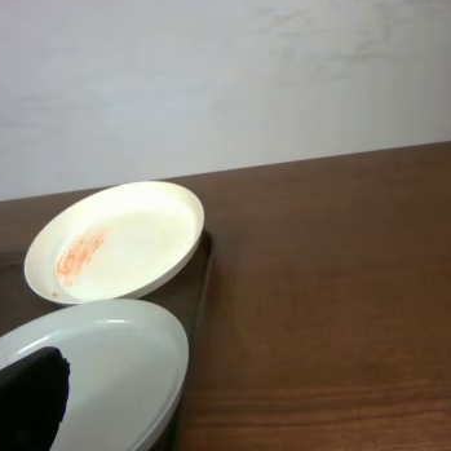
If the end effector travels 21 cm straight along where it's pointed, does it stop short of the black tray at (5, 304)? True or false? True.
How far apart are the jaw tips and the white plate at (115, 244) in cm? 39.6 cm.
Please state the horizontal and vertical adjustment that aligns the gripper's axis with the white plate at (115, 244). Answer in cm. 16.5 cm to the left, 14.6 cm down.
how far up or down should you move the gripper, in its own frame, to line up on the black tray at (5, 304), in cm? 17.9 cm down.
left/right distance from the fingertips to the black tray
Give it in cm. 25.9 cm to the left.
